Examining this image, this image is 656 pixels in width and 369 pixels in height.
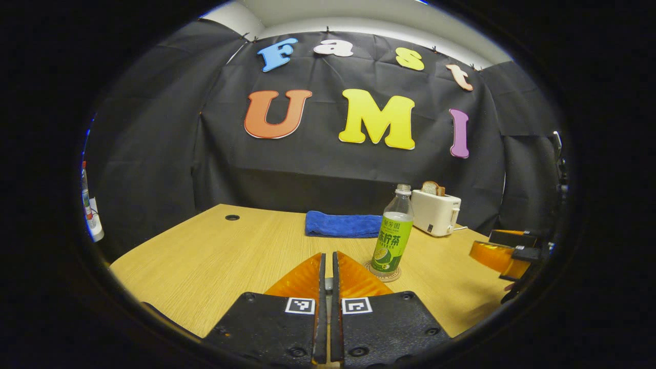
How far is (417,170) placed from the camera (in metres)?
0.636

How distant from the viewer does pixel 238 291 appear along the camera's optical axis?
0.604ft

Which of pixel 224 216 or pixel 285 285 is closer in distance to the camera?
pixel 285 285

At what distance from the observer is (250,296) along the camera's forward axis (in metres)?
0.062

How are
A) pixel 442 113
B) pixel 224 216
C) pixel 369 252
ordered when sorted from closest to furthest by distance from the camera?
1. pixel 369 252
2. pixel 224 216
3. pixel 442 113

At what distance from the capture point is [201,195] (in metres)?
0.640

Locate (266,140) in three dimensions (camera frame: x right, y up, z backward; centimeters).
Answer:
(-26.5, 23.4, -63.7)

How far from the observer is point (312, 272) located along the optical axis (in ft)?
0.344

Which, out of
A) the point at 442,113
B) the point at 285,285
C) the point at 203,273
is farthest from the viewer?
the point at 442,113

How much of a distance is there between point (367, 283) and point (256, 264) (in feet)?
0.906

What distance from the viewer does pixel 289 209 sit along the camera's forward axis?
2.176 ft

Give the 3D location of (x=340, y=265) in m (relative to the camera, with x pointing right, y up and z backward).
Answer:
(0.009, -0.069, -0.116)

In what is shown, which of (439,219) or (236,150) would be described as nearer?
(439,219)

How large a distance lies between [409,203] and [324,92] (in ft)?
2.217

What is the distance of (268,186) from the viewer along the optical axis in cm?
64.8

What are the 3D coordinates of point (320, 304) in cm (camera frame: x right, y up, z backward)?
(-0.4, -7.0, -6.7)

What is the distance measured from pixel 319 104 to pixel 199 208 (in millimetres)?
822

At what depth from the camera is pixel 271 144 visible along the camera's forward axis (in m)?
0.638

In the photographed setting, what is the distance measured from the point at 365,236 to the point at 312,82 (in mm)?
794

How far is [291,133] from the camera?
639 mm

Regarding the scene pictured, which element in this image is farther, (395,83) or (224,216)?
(395,83)

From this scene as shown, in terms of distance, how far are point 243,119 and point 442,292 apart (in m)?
0.960

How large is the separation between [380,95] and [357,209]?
60.5 cm
